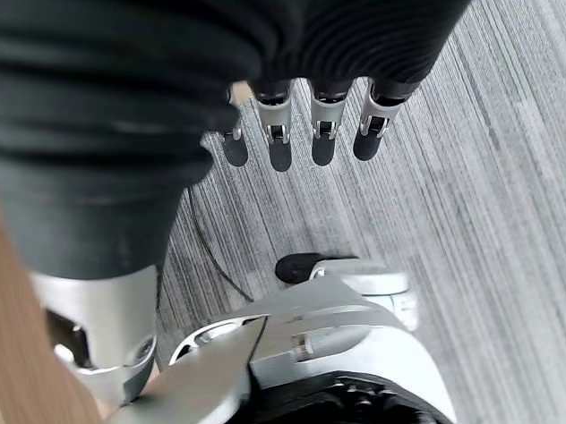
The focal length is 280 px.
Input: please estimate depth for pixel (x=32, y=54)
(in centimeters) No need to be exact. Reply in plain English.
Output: About 4 centimeters from the camera.
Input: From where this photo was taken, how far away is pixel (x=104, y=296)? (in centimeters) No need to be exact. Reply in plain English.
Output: 6 centimeters.
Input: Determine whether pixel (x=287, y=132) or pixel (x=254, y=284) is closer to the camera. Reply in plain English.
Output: Looks like pixel (x=287, y=132).
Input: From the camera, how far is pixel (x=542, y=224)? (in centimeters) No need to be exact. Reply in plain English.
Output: Roughly 58 centimeters from the viewpoint.
